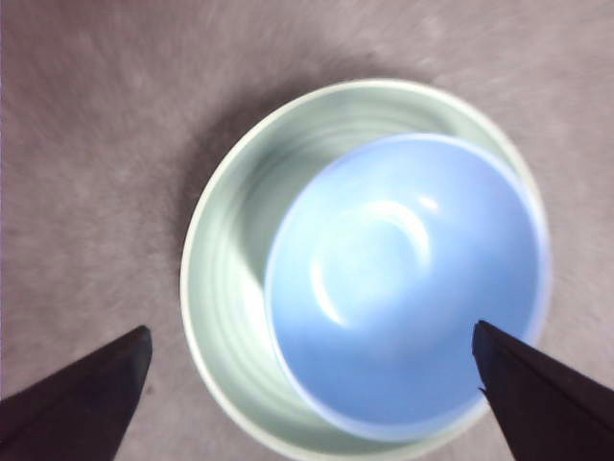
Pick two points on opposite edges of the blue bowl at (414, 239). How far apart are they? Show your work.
True size ≈ 13.6 cm
Edge pixels: (308, 403), (500, 161)
Size in pixels = √((500 − 308)² + (403 − 161)²) = 309 px
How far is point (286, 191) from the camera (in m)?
0.233
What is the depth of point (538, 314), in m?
0.210
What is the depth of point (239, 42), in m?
0.220
